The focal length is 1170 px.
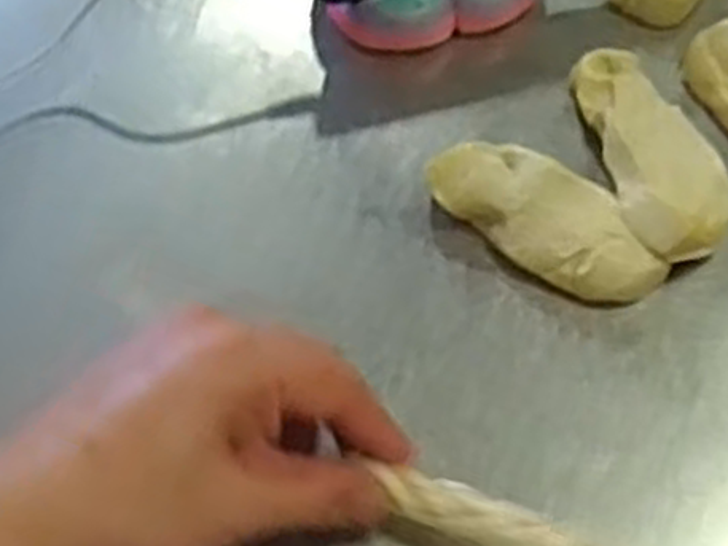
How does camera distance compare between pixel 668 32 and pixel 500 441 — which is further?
pixel 668 32

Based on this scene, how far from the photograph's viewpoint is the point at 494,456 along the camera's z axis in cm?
49.2

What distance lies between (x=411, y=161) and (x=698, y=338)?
163 mm

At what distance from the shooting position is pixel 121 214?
57.4cm

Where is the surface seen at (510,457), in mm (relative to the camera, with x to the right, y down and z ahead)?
(61, 76, 491)

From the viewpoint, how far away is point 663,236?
0.506 metres

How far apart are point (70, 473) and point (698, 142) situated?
31.7 centimetres

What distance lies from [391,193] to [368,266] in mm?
43

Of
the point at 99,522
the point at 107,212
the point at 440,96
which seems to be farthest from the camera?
the point at 440,96

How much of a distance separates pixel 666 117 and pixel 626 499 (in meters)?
0.189

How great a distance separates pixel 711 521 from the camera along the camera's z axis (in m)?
0.475

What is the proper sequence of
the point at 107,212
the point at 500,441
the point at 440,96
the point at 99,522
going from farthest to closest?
the point at 440,96
the point at 107,212
the point at 500,441
the point at 99,522

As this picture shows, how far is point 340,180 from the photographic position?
570 mm

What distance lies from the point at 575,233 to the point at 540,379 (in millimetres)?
66

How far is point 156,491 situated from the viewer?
404 millimetres

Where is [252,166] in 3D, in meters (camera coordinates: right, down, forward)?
(-0.054, -0.052, 0.581)

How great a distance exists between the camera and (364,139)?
587mm

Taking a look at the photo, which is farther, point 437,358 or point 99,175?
point 99,175

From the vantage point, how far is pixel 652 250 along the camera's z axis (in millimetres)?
512

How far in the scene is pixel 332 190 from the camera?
566 mm

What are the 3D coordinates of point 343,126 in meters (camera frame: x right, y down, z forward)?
(-0.010, -0.074, 0.591)

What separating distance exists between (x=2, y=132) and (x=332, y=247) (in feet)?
0.589

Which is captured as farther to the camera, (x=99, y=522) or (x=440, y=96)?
(x=440, y=96)
